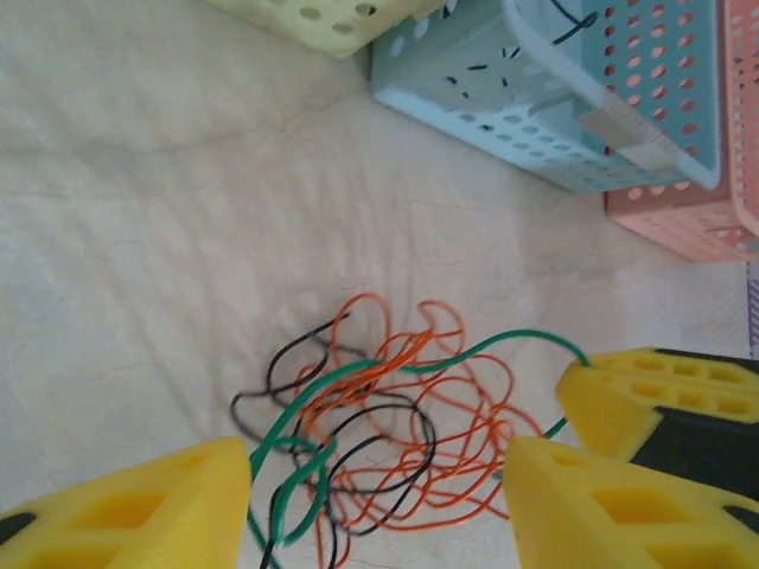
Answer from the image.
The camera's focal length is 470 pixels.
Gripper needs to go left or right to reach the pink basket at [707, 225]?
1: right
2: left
1

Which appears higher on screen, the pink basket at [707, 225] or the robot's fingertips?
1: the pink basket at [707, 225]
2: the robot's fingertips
1

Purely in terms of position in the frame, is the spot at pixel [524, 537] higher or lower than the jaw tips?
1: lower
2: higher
1

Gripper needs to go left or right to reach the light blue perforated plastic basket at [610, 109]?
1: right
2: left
1

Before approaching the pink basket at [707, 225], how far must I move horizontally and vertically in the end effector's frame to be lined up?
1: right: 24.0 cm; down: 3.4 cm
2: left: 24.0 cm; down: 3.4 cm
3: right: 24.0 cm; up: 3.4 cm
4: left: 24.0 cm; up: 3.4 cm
1

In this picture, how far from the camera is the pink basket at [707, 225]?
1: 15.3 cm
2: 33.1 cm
2

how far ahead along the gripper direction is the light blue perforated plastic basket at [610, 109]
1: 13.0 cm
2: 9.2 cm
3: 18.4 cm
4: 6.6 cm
1

